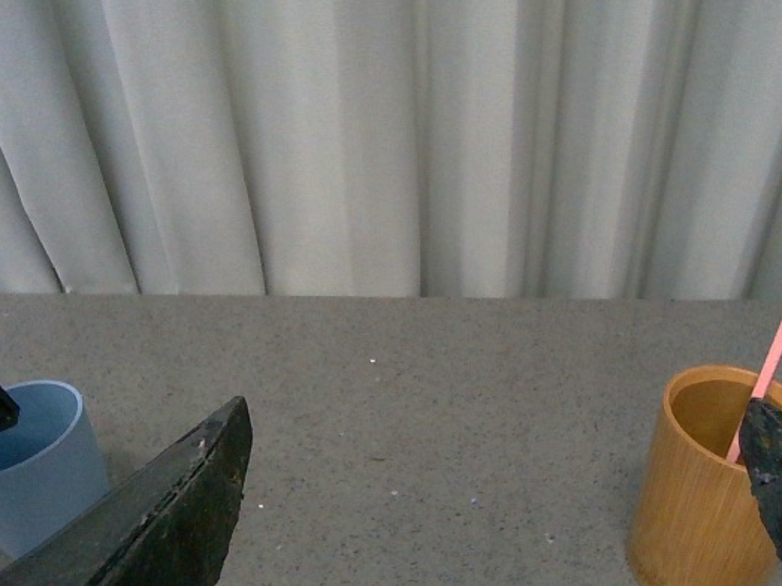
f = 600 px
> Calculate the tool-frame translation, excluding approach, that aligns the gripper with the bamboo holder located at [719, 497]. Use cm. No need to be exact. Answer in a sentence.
The alignment correction needed for the bamboo holder located at [719, 497] in the tool frame is 13 centimeters right and 17 centimeters down.
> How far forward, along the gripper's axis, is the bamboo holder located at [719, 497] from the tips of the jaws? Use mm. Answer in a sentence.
In the gripper's forward direction, the gap from the tips to the bamboo holder located at [719, 497] measures 124 millimeters.
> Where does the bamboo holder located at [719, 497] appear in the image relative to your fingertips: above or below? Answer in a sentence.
The bamboo holder located at [719, 497] appears below the fingertips in the image.
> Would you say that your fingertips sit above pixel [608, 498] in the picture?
Yes.
